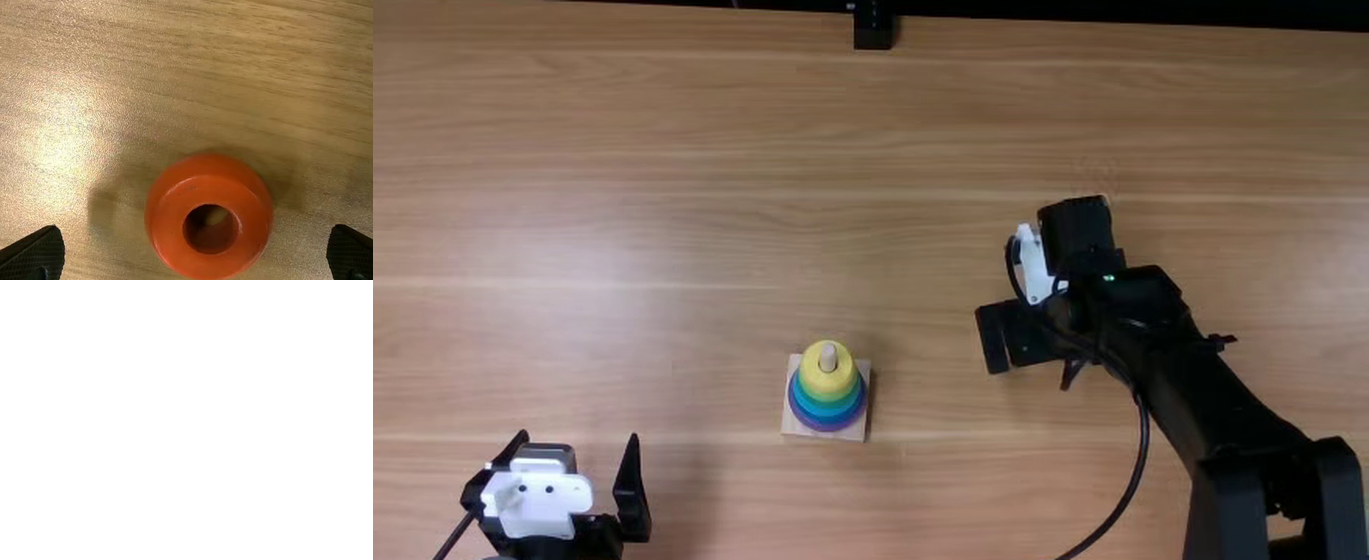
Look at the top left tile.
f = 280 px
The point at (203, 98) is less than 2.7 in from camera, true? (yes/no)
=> no
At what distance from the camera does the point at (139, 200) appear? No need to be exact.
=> about 4 in
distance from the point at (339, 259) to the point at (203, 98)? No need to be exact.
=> about 3 in
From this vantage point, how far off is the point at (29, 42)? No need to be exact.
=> about 4 in
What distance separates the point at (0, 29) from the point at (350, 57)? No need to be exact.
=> about 5 in
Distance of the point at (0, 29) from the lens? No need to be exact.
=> about 4 in
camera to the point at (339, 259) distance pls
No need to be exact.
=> about 3 in
